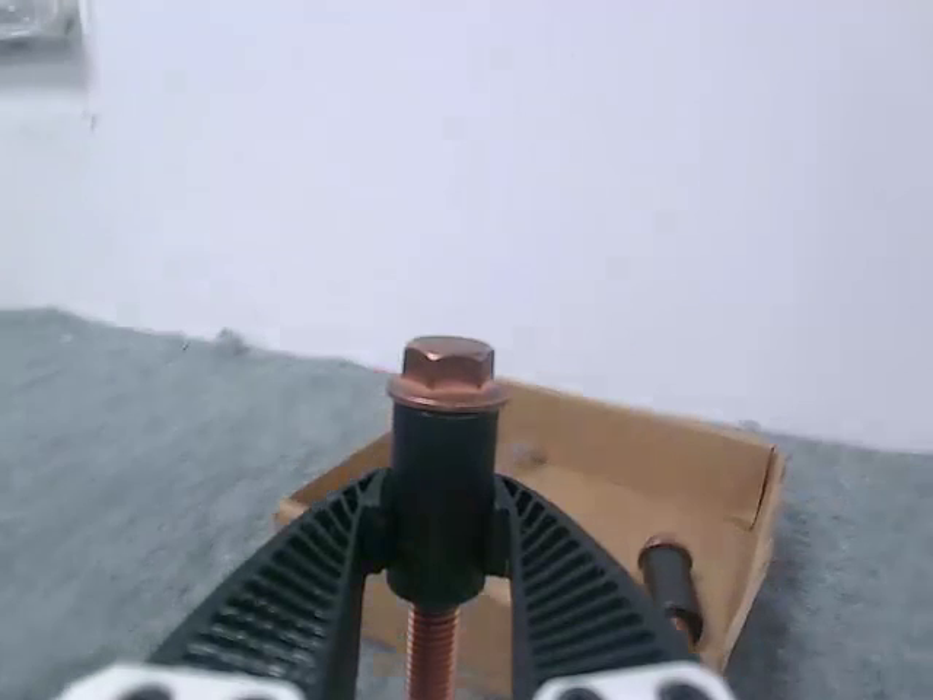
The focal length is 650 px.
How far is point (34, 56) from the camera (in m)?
0.562
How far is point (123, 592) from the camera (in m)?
0.260
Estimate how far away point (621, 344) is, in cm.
43.7
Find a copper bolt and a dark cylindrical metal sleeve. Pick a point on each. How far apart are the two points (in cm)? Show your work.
Copper bolt: pixel (432, 630), depth ≈ 12.0 cm
Dark cylindrical metal sleeve: pixel (442, 451), depth ≈ 11.0 cm
Gap across the image ≈ 3.4 cm
Depth gap = 12.0 - 11.0 = 1.0 cm
Total distance = √(gap across the image² + depth gap²) = √(3.4² + 1.0²) = 3.5 cm
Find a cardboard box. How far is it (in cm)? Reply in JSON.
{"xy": [636, 474], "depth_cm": 32.8}
